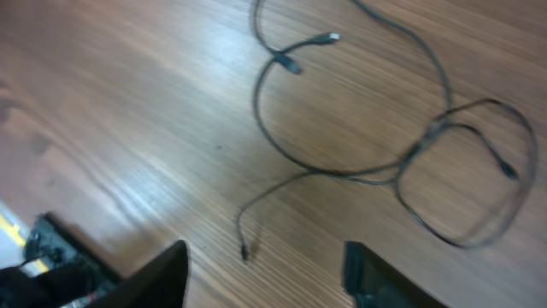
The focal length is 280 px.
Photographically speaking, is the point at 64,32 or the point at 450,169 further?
the point at 64,32

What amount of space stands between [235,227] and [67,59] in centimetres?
43.8

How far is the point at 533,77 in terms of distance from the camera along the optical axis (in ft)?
1.028

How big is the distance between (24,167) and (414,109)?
0.700 m

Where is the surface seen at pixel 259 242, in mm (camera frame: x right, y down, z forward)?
(-17, 131, 407)

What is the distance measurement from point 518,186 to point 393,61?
206 millimetres

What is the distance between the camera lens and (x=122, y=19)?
47.1 cm

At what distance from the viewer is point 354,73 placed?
1.205ft

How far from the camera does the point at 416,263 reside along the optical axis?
1.146 ft

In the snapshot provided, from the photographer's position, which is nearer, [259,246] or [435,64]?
[435,64]

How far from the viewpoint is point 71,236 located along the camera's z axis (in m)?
0.504

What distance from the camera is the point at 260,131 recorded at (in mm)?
404

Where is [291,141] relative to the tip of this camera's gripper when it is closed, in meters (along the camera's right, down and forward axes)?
(0.030, -0.051, 0.297)

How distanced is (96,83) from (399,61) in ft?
1.620

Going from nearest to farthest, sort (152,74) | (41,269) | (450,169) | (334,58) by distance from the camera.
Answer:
(450,169)
(334,58)
(152,74)
(41,269)

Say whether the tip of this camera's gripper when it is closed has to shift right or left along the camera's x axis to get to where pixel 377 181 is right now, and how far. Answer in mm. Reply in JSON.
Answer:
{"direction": "right", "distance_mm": 139}

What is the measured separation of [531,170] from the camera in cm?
31.5

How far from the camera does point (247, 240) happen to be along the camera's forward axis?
0.412 m

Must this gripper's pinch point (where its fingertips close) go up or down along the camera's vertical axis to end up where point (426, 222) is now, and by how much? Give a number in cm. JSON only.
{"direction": "down", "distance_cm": 5.1}

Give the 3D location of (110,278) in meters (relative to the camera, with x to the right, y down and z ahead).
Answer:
(-0.270, 0.211, 0.464)

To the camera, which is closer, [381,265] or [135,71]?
[381,265]

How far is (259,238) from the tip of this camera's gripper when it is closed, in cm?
32.5

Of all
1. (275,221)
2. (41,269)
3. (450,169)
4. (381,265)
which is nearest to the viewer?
(381,265)

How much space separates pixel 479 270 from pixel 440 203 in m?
0.090

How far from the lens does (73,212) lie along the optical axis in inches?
20.00

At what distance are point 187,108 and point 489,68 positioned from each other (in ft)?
1.335

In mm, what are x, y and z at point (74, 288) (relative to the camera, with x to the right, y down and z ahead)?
(-312, 215, 437)
